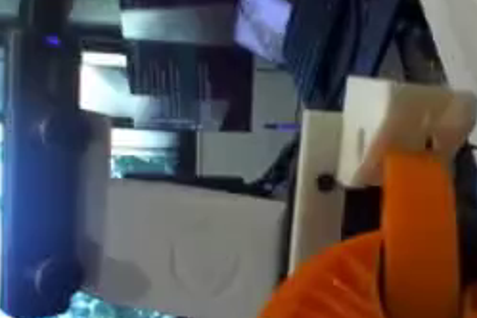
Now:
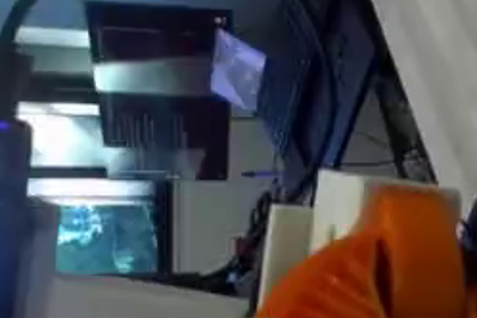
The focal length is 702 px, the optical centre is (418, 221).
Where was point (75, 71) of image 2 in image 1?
[103, 21]
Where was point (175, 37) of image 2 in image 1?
out of view
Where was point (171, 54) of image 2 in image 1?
[197, 2]
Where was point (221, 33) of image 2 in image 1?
out of view
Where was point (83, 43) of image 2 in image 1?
out of view
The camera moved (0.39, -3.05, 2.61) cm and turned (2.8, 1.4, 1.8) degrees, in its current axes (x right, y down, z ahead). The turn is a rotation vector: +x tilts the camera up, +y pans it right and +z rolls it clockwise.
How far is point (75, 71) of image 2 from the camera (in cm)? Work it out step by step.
In image 1: (103, 21)
Lens distortion: small
With the camera's turn undone = (103, 21) rotated by (-2.8, -1.4, -1.8) degrees = (81, 66)
Shift in x = 81 - 75 = 6 px, too small to triangulate
Depth: about 332.7 cm
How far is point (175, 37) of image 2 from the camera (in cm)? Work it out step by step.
In image 1: out of view, so can't triangulate
Depth: about 190.6 cm
